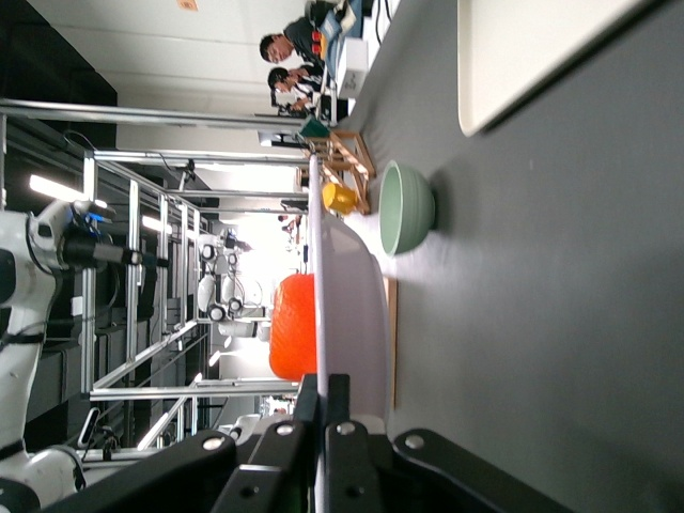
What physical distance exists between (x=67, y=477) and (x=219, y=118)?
1138 mm

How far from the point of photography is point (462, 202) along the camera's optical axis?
0.47 meters

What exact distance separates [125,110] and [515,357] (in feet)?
4.93

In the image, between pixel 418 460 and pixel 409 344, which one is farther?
pixel 409 344

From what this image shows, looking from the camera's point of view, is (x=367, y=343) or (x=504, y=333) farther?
(x=504, y=333)

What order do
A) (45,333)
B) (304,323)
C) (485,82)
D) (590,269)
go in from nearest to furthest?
(304,323) < (590,269) < (485,82) < (45,333)

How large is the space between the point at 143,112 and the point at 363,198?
0.89 metres

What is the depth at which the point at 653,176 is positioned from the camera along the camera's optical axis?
223 millimetres

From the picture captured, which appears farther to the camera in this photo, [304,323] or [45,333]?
[45,333]

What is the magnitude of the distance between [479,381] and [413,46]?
0.54m

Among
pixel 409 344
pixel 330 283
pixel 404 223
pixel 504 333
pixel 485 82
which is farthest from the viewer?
pixel 409 344

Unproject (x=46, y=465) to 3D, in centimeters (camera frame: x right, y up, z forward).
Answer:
(-57.4, -39.9, 78.7)

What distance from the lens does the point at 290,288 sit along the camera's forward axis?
0.775ft

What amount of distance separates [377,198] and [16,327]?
79.3 cm

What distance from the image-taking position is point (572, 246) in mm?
287

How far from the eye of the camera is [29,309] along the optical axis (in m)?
0.83

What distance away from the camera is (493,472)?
3.88 inches

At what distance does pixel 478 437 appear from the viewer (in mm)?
417

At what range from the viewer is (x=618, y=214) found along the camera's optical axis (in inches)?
9.70

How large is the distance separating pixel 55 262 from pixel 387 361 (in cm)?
80.7

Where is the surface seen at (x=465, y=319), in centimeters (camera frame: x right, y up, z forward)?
(13.3, -6.8, 45.8)

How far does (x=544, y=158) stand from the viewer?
0.32m

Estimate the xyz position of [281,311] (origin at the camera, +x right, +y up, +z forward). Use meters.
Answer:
(-0.035, -0.029, 0.227)
